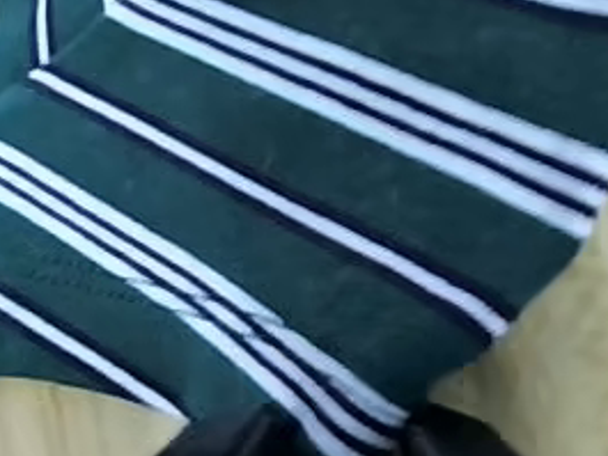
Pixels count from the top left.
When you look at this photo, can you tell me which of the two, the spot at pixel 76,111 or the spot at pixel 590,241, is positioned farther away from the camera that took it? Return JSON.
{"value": "spot at pixel 76,111"}
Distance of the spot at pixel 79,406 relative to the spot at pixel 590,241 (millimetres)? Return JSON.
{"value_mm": 98}
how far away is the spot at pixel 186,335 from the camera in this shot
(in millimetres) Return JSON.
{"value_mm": 103}
